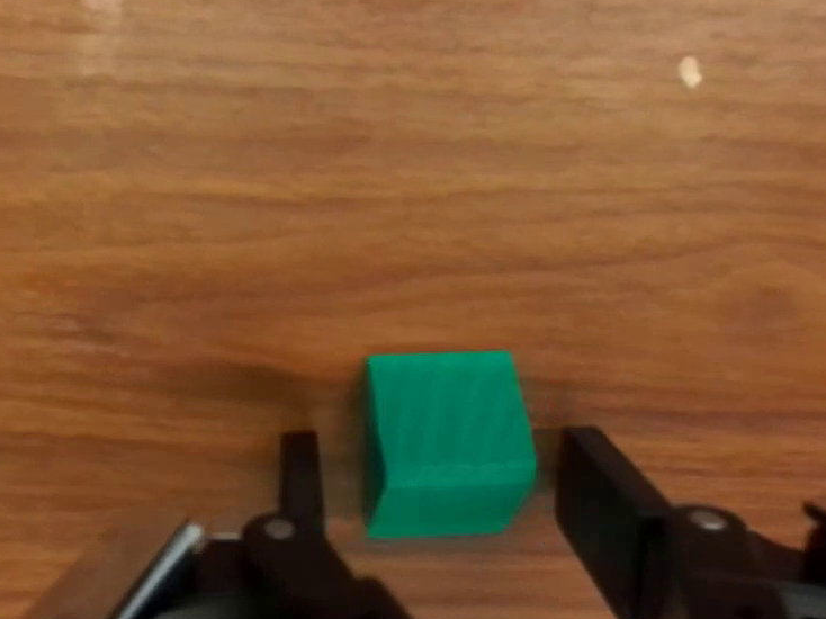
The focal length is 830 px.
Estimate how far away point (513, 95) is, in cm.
16.3
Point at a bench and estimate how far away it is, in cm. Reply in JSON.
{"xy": [41, 267], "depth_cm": 16.9}
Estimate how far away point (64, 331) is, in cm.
17.3
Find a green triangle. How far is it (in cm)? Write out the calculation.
Position in the image: (451, 434)
Opposite edges: (446, 352), (452, 536)
Apparent size = √((452 − 446)² + (536 − 352)²) = 184 px
Real size ≈ 3.8 cm
Depth = focal length × real size ÷ apparent size = 830 × 3.8 ÷ 184 = 17.1 cm
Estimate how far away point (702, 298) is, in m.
0.18
